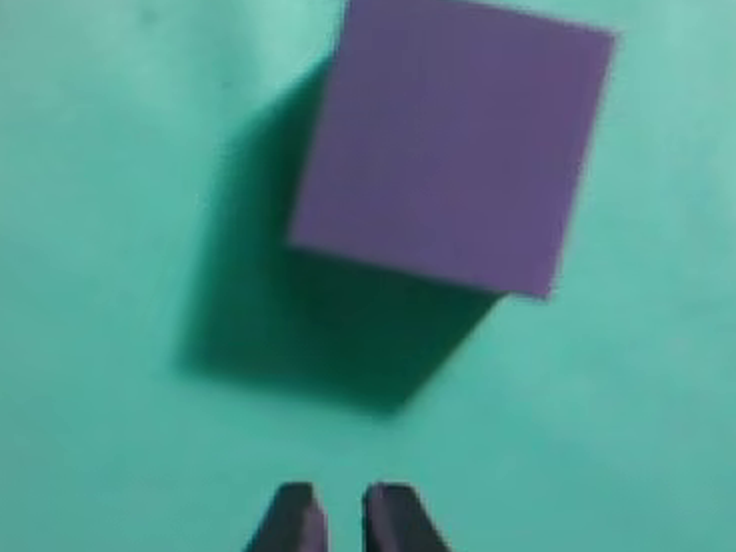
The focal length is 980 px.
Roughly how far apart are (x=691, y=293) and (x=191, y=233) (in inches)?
4.95

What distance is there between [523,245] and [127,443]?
4.64 inches

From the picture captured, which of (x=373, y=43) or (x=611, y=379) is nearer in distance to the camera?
(x=373, y=43)

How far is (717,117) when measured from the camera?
245 mm

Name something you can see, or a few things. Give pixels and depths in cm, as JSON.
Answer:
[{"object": "purple cube block", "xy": [455, 135], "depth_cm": 19.1}]

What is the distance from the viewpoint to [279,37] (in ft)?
0.80

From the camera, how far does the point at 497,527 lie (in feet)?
0.82

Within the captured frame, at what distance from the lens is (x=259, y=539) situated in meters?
0.10

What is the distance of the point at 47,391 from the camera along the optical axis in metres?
0.25

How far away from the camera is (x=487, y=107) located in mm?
191

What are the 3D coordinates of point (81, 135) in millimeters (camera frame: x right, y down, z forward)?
(-72, -35, 245)

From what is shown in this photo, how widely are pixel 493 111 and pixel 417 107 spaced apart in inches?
0.58

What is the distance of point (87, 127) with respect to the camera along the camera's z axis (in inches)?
9.63

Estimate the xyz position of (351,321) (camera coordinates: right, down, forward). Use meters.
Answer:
(-0.004, 0.011, 0.247)

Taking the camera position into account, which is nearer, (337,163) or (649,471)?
(337,163)

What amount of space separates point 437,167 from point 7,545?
0.15m

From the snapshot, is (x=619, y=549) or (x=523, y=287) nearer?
(x=523, y=287)

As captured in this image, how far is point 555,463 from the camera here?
249 millimetres
